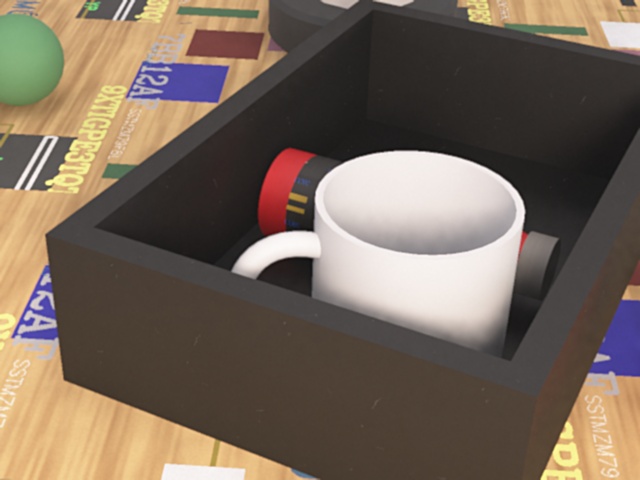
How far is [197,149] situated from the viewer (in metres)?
0.490

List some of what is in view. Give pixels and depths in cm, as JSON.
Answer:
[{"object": "ball", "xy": [28, 60], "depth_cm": 64.8}]

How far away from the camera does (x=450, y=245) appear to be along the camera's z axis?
1.582 ft

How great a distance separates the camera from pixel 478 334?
425 millimetres

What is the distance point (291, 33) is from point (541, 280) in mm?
327

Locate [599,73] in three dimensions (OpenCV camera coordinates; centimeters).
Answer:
(15.3, -9.1, 59.4)

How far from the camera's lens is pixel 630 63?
583 millimetres

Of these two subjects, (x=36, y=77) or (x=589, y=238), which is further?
(x=36, y=77)

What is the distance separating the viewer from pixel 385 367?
37.8cm

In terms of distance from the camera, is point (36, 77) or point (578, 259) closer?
point (578, 259)

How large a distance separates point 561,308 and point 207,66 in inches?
16.17

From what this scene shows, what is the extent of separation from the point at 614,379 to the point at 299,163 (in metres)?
0.180

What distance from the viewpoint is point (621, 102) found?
0.596 m

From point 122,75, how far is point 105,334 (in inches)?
12.87

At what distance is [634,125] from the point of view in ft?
1.966

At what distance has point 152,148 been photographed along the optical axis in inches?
25.27

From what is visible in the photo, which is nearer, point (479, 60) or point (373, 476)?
point (373, 476)

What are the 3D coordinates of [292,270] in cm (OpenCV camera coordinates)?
(-1.4, 1.5, 53.6)
